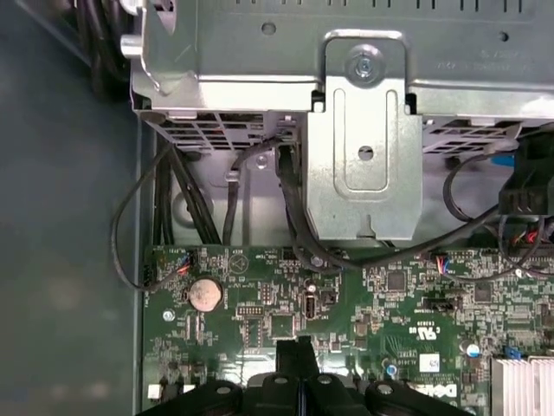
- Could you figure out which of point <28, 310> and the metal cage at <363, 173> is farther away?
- the metal cage at <363, 173>
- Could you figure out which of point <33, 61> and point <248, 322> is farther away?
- point <248, 322>
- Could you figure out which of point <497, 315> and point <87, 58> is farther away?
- point <497, 315>
